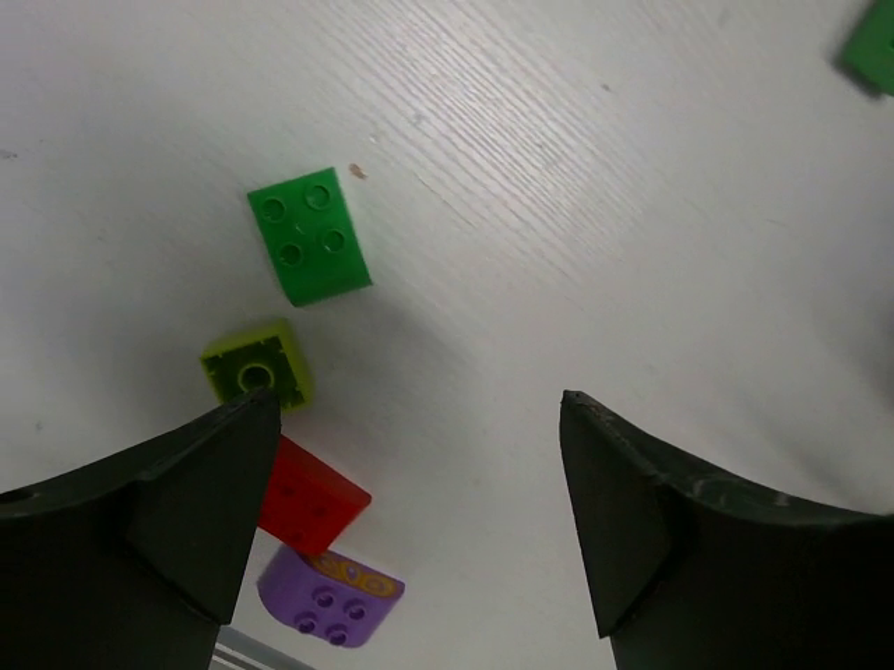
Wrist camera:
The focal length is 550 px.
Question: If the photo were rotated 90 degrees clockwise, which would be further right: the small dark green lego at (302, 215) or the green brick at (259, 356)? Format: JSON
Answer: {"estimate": "the small dark green lego"}

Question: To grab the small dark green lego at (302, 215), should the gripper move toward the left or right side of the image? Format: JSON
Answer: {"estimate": "left"}

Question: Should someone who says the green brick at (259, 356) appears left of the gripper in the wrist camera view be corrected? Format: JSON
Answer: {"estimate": "no"}

